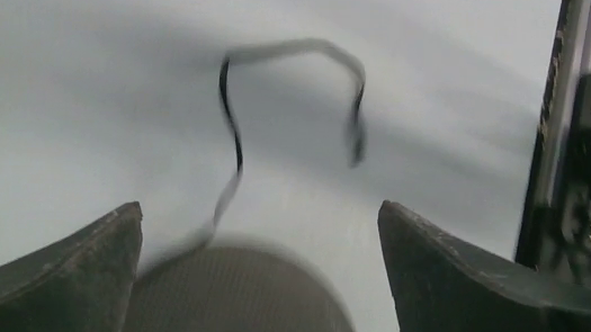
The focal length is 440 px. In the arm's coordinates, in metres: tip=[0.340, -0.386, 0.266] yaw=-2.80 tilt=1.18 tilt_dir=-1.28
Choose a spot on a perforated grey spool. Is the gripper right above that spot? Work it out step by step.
Perforated grey spool: at (247, 297)
Going straight down, the gripper lands at: (231, 257)
Offset right in the picture ≈ 0.012 m
Offset up in the picture ≈ -0.030 m
Picture right, in the arm's axes = (cos(yaw), sin(yaw)) = (cos(-2.80), sin(-2.80)) = (-0.942, -0.335)
Picture up, in the arm's axes = (-sin(yaw), cos(yaw)) = (0.335, -0.942)
Move = offset right × picture right + offset up × picture up = 0.012 × (-0.942, -0.335) + (-0.030) × (0.335, -0.942) = (-0.021, 0.024) m
Goal = tip + move = (0.340, -0.386) + (-0.021, 0.024) = (0.319, -0.362) m
Distance to move = √((-0.021)² + 0.024²) = 0.032 m
Lined up (within 0.02 m)? 0.032 ≥ 0.02, so no
